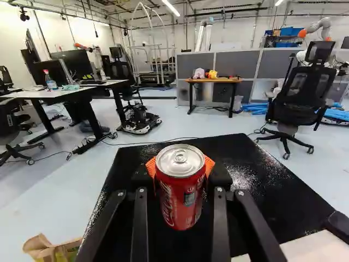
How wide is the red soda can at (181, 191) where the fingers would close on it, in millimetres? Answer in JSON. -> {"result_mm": 46}
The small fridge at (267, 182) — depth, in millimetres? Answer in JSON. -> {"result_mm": 303}
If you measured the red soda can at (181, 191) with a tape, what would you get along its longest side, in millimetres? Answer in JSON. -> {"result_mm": 115}
